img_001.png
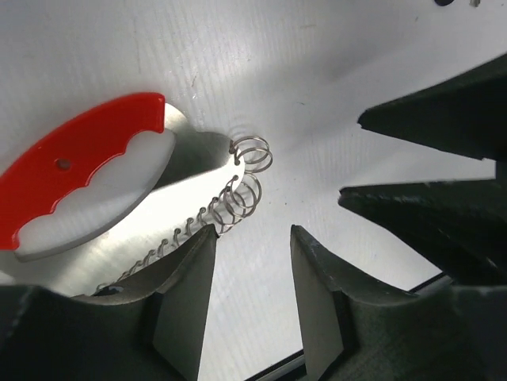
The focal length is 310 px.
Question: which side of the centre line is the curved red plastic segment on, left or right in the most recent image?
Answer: left

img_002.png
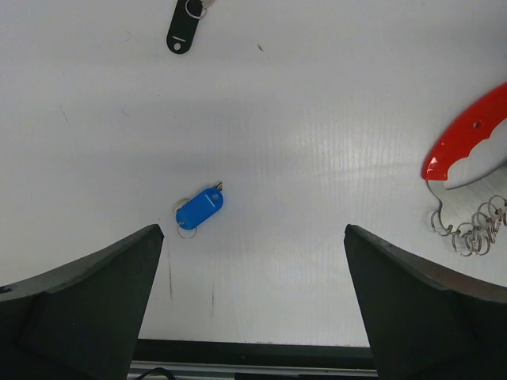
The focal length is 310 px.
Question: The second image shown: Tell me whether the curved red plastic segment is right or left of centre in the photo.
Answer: right

